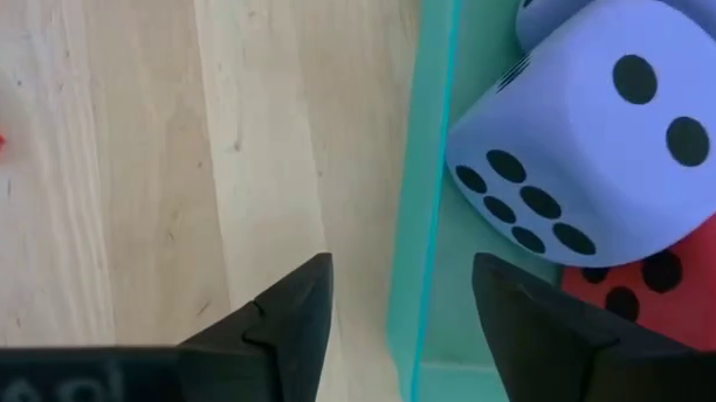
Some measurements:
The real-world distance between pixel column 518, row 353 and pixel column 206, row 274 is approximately 14 cm.
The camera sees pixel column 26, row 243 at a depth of 16 cm.
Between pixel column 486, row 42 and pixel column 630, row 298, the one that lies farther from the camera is pixel column 486, row 42.
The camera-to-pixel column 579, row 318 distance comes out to 7 cm.
